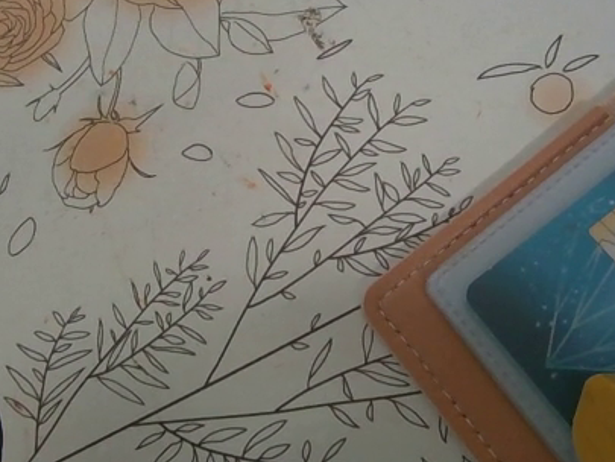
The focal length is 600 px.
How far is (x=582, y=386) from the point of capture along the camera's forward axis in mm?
102

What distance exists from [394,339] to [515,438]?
2.6 cm

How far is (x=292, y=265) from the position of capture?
0.377ft

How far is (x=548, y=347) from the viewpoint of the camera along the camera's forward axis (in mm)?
104

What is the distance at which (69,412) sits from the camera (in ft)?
0.375

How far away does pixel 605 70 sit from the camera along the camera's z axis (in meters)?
0.115

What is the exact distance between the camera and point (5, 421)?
0.377ft

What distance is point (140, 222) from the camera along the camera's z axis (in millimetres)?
118

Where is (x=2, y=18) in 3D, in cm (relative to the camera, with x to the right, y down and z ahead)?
(-6.8, -4.7, 12.5)

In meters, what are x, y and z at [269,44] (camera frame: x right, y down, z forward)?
(-0.008, -0.038, 0.120)

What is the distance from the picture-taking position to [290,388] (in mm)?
112

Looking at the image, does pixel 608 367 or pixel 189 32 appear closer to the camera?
pixel 608 367

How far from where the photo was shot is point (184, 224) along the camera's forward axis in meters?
0.117

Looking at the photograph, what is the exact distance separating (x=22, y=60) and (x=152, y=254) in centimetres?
5.3

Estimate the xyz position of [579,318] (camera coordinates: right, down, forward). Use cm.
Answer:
(4.5, 1.4, 10.3)

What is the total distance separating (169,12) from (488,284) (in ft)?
0.276

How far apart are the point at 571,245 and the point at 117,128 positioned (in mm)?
89

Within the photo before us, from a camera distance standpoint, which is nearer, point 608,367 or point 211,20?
point 608,367

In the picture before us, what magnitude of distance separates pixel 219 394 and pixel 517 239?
61 mm
